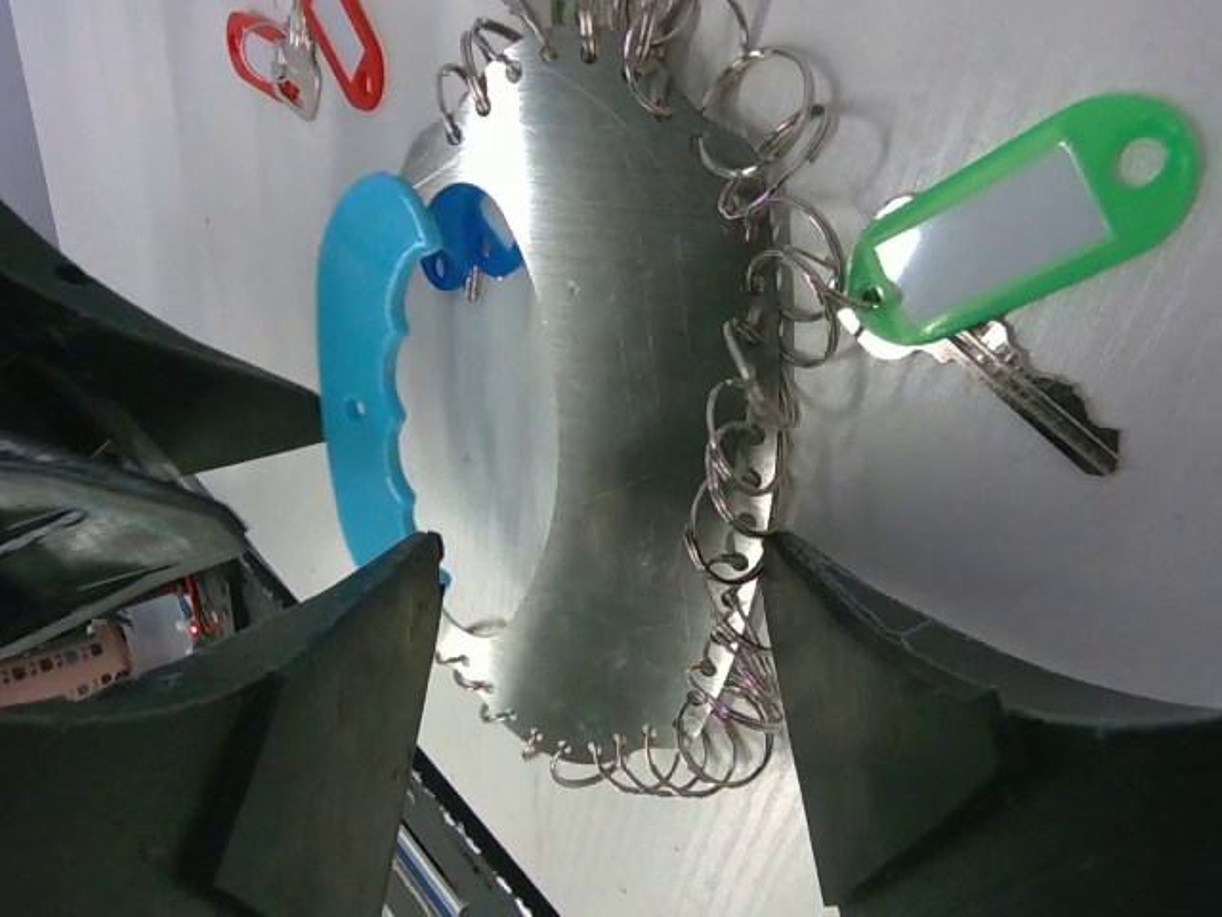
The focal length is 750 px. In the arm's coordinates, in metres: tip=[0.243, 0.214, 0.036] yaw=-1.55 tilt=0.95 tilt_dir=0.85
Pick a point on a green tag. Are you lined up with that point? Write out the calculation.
Green tag: at (1054, 209)
Spot straight below the gripper: (644, 527)
Offset right in the image ≈ 0.065 m
Offset up in the image ≈ 0.064 m
Image right, in the arm's axes = (cos(yaw), sin(yaw)) = (cos(-1.55), sin(-1.55)) = (0.021, -1.000)
Image up, in the arm's axes = (-sin(yaw), cos(yaw)) = (1.000, 0.021)
Move = offset right × image right + offset up × image up = 0.065 × (0.021, -1.000) + 0.064 × (1.000, 0.021) = (0.065, -0.064) m
Target = tip + move = (0.243, 0.214) + (0.065, -0.064) = (0.308, 0.150) m
Length of the move = √(0.065² + (-0.064)²) = 0.091 m
Lined up (within 0.02 m)? 0.091 ≥ 0.02, so no
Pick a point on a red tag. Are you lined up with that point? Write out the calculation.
Red tag: at (340, 29)
Spot straight below the gripper: (644, 527)
Offset right in the image ≈ -0.135 m
Offset up in the image ≈ 0.117 m
Image right, in the arm's axes = (cos(yaw), sin(yaw)) = (cos(-1.55), sin(-1.55)) = (0.021, -1.000)
Image up, in the arm's axes = (-sin(yaw), cos(yaw)) = (1.000, 0.021)
Move = offset right × image right + offset up × image up = -0.135 × (0.021, -1.000) + 0.117 × (1.000, 0.021) = (0.114, 0.137) m
Target = tip + move = (0.243, 0.214) + (0.114, 0.137) = (0.357, 0.351) m
Length of the move = √(0.114² + 0.137²) = 0.178 m
Lined up (within 0.02 m)? 0.178 ≥ 0.02, so no
